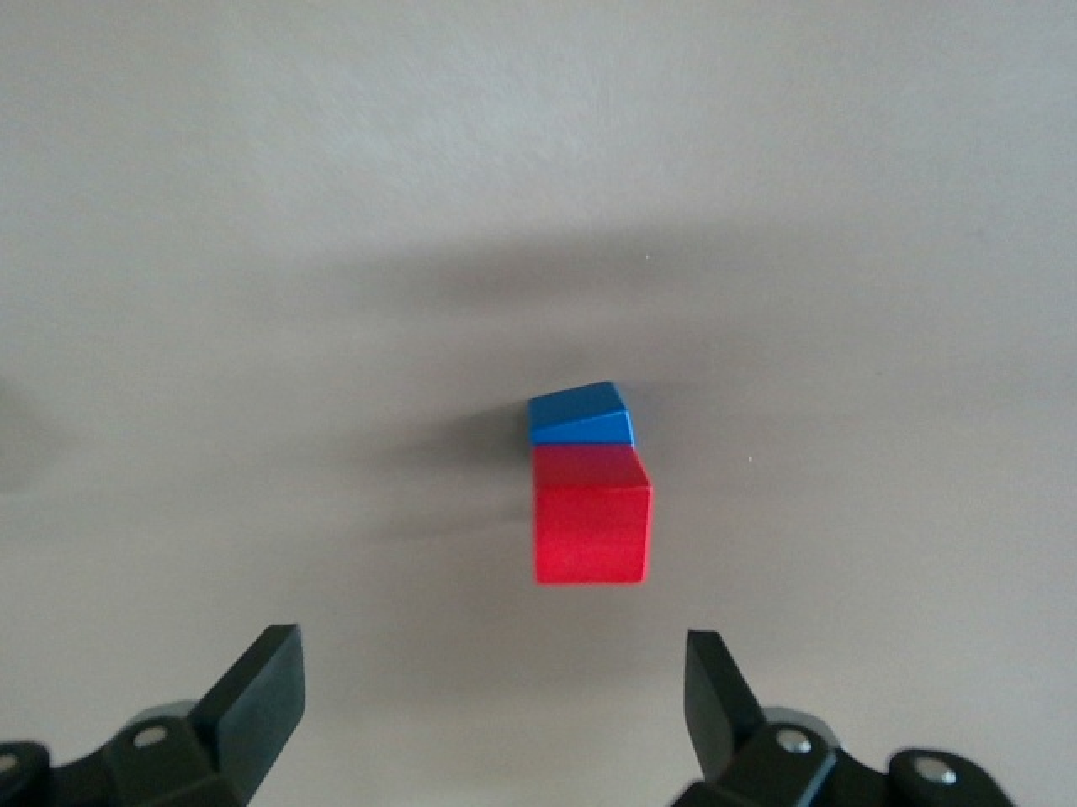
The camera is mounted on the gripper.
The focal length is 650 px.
Q: how wide the red block is? (in cm) Answer in JSON.
A: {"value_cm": 5.0}
